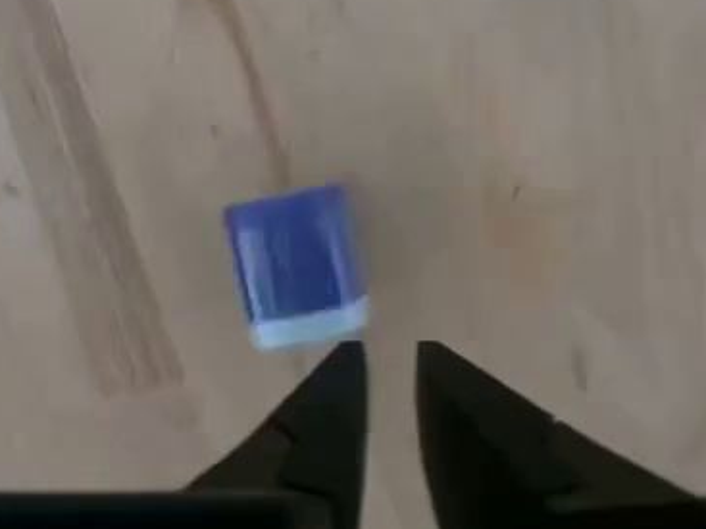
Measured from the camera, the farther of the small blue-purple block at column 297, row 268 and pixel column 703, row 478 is pixel column 703, row 478.
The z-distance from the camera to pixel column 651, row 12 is 5.8 inches.
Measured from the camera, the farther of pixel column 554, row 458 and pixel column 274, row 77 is pixel column 274, row 77.
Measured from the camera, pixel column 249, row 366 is 6.8 inches away.
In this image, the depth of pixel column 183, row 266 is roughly 6.6 inches.
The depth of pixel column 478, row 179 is 6.2 inches.
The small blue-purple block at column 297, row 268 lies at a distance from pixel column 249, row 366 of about 2.0 inches.
